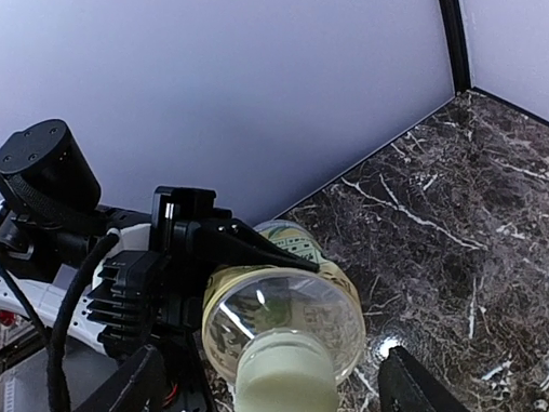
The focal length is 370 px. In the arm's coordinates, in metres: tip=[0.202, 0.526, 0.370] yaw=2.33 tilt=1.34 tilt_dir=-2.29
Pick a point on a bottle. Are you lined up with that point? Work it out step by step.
Bottle: pixel (295, 357)
Going straight down, the gripper lands at: (273, 367)
Error right in the image ≈ 0.006 m
Error up in the image ≈ 0.004 m
Image right, in the arm's axes = (cos(yaw), sin(yaw)) = (cos(2.33), sin(2.33)) = (-0.688, 0.725)
Image up, in the arm's axes = (-sin(yaw), cos(yaw)) = (-0.725, -0.688)
Move = error right × image right + error up × image up = 0.006 × (-0.688, 0.725) + 0.004 × (-0.725, -0.688) = (-0.007, 0.002) m
Goal = tip + move = (0.202, 0.526) + (-0.007, 0.002) = (0.195, 0.528) m
Distance to move = √((-0.007)² + 0.002²) = 0.007 m
Lined up (within 0.02 m)? 0.007 < 0.02, so yes
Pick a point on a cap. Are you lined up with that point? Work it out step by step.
Cap: pixel (285, 399)
Going straight down, the gripper lands at: (273, 367)
Error right in the image ≈ 0.002 m
Error up in the image ≈ -0.008 m
Image right, in the arm's axes = (cos(yaw), sin(yaw)) = (cos(2.33), sin(2.33)) = (-0.688, 0.725)
Image up, in the arm's axes = (-sin(yaw), cos(yaw)) = (-0.725, -0.688)
Move = error right × image right + error up × image up = 0.002 × (-0.688, 0.725) + (-0.008) × (-0.725, -0.688) = (0.004, 0.007) m
Goal = tip + move = (0.202, 0.526) + (0.004, 0.007) = (0.206, 0.533) m
Distance to move = √(0.004² + 0.007²) = 0.008 m
Lined up (within 0.02 m)? 0.008 < 0.02, so yes
